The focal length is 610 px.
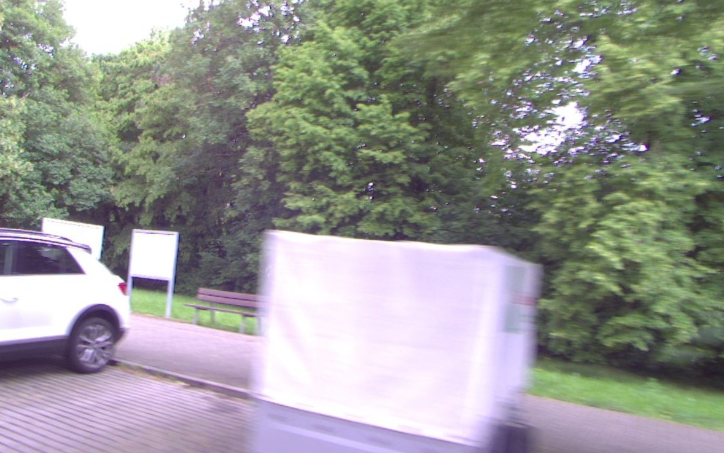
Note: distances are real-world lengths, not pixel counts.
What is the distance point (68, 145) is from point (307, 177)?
1662 centimetres

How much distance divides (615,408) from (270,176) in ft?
54.8

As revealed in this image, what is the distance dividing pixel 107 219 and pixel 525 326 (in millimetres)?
47341

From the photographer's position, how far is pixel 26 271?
5.96 m

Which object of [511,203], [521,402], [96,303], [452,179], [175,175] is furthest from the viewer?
[175,175]

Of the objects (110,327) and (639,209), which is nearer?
(110,327)

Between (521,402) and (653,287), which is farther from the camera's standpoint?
(653,287)

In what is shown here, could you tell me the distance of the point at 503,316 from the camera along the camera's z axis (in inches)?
125

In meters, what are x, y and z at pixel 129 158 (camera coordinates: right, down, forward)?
(-12.35, -3.51, 31.53)

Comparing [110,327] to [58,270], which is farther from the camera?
[110,327]

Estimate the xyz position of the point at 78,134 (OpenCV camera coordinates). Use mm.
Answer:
(-14075, -4385, 29192)

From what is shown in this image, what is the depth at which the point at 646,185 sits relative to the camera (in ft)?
40.8

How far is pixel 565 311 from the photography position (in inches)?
502

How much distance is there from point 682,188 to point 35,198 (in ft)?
82.6

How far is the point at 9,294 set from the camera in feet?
18.8

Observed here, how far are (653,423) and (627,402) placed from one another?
1109 mm

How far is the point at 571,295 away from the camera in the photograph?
1275cm

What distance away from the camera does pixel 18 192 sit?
28.6 m

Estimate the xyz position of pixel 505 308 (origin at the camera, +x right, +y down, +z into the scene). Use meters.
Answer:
(0.74, 0.42, 3.26)

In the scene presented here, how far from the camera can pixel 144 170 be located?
2915cm

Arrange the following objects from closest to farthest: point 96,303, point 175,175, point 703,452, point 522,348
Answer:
point 522,348, point 703,452, point 96,303, point 175,175

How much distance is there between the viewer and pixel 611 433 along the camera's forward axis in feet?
21.9

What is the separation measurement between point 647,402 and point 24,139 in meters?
29.5
